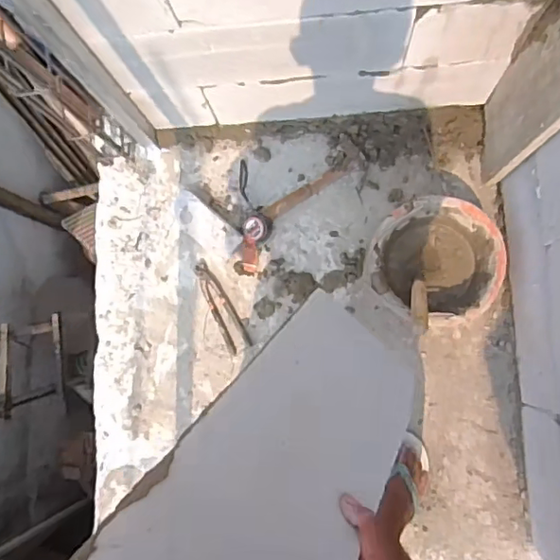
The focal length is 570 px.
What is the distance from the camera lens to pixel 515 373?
1.211 m

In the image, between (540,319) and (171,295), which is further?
(171,295)

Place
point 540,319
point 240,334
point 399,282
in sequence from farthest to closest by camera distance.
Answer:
point 240,334
point 399,282
point 540,319

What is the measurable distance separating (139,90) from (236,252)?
1.297ft

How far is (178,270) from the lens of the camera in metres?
1.338

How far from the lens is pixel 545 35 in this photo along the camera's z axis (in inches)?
35.95

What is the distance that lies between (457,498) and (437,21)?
37.47 inches

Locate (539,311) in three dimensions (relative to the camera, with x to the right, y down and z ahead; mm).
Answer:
(483, 59, 1058)

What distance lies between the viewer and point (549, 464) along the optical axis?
1.056 metres

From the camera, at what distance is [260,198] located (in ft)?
4.380

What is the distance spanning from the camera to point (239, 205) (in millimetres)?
1326

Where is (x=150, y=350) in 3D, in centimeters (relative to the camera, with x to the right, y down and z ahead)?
(-30.0, 16.4, 132.2)

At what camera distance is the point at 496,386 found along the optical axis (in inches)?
48.92

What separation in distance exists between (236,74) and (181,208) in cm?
33.9

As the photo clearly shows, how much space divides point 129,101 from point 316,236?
496mm

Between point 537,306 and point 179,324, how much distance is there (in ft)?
2.505

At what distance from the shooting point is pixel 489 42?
1012mm

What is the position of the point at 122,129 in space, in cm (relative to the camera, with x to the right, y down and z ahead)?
(-36.2, -34.7, 130.9)

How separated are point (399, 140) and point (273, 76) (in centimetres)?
38.2

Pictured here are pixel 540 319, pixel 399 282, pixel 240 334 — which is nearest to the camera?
pixel 540 319

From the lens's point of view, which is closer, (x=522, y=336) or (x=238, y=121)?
(x=522, y=336)

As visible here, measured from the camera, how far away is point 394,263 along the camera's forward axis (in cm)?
123.8

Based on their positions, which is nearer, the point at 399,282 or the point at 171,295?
the point at 399,282
